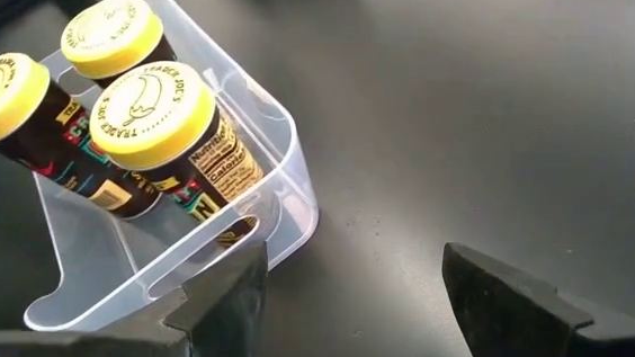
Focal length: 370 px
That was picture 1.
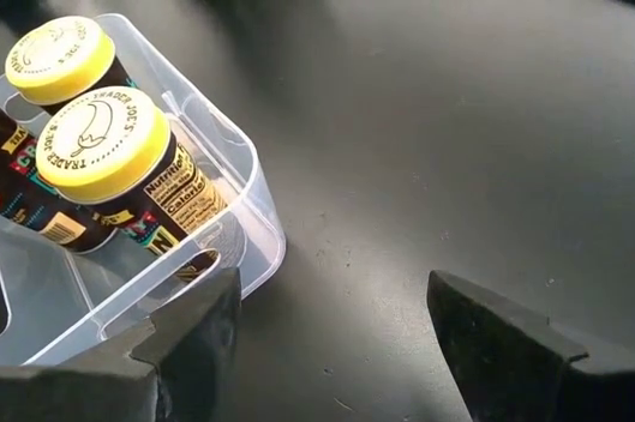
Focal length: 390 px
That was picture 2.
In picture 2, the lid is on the left.
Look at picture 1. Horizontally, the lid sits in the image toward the left.
